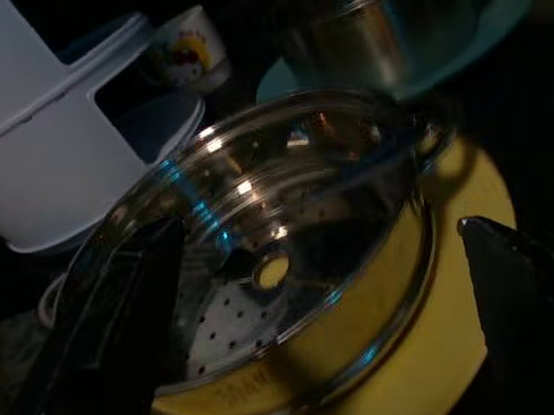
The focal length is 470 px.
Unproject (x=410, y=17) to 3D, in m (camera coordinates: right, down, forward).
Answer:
(0.087, -0.123, 0.289)

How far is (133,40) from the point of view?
39.2 cm

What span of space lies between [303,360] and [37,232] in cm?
33.2

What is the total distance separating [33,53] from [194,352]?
25.0 cm

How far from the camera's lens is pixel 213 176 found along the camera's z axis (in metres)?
0.274

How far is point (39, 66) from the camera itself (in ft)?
1.100

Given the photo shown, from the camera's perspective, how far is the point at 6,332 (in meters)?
0.339

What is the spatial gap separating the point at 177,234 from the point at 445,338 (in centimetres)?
10.4

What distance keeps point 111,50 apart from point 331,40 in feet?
0.601

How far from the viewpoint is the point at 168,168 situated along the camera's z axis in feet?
0.890

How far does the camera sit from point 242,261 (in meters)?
0.253

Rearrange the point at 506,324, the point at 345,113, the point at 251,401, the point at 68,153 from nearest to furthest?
the point at 506,324 < the point at 251,401 < the point at 345,113 < the point at 68,153

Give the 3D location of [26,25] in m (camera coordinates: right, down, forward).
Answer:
(-0.178, -0.129, 0.324)

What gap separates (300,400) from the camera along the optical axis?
0.153 meters

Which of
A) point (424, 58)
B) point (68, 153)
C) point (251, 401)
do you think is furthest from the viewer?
point (68, 153)

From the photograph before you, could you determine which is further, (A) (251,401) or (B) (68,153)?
(B) (68,153)

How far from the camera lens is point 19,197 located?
376 mm

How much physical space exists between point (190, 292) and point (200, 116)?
0.793 feet

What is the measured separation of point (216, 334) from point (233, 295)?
22mm

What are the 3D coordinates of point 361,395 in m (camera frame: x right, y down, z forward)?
(0.028, 0.061, 0.153)

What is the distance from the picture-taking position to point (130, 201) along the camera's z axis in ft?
0.860

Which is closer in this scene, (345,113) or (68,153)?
(345,113)

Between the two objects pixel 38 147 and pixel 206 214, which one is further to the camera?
pixel 38 147
